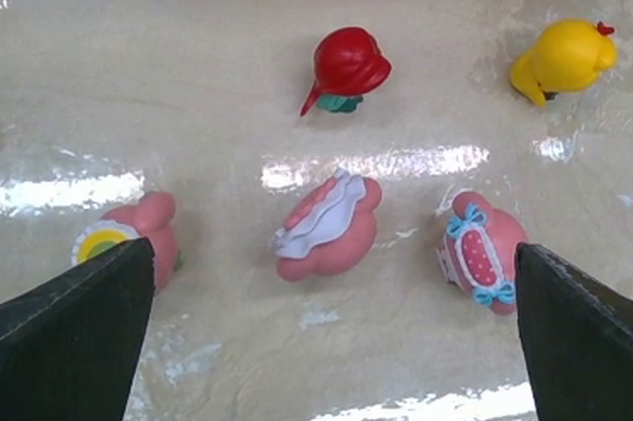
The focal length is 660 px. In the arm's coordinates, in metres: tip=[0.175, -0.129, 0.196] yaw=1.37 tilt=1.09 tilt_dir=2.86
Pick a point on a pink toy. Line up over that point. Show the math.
Pink toy: pixel (328, 233)
Spot straight below the gripper: (288, 290)
Error right in the image ≈ 0.014 m
Error up in the image ≈ 0.021 m
Image right, in the arm's axes = (cos(yaw), sin(yaw)) = (cos(1.37), sin(1.37)) = (0.199, 0.980)
Image up, in the arm's axes = (-sin(yaw), cos(yaw)) = (-0.980, 0.199)
Move = error right × image right + error up × image up = 0.014 × (0.199, 0.980) + 0.021 × (-0.980, 0.199) = (-0.018, 0.018) m
New position = tip + move = (0.175, -0.129) + (-0.018, 0.018) = (0.157, -0.111) m
Length of the move = √((-0.018)² + 0.018²) = 0.025 m
Lined up already (within 0.02 m)? 0.025 ≥ 0.02, so no
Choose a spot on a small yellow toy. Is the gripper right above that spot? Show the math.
Small yellow toy: pixel (572, 53)
Spot straight below the gripper: (288, 290)
Error right in the image ≈ 0.133 m
Error up in the image ≈ 0.112 m
Image right, in the arm's axes = (cos(yaw), sin(yaw)) = (cos(1.37), sin(1.37)) = (0.199, 0.980)
Image up, in the arm's axes = (-sin(yaw), cos(yaw)) = (-0.980, 0.199)
Move = error right × image right + error up × image up = 0.133 × (0.199, 0.980) + 0.112 × (-0.980, 0.199) = (-0.083, 0.153) m
New position = tip + move = (0.175, -0.129) + (-0.083, 0.153) = (0.092, 0.024) m
Length of the move = √((-0.083)² + 0.153²) = 0.174 m
Lined up (within 0.02 m)? 0.174 ≥ 0.02, so no
